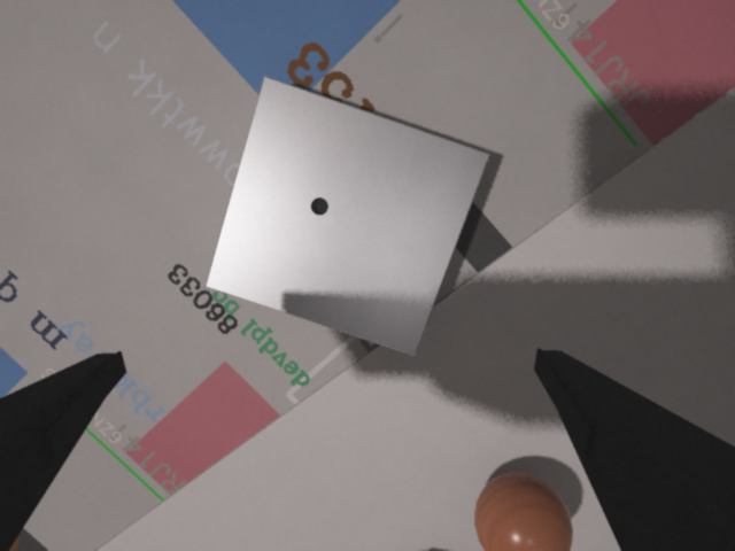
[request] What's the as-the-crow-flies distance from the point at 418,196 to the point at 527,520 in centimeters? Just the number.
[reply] 13
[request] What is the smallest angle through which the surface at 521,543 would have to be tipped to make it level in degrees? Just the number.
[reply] 23
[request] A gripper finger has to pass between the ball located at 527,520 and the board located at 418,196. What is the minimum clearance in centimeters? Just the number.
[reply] 7
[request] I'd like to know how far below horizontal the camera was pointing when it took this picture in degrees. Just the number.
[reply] 80
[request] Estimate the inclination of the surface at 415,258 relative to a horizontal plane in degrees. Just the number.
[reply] 0
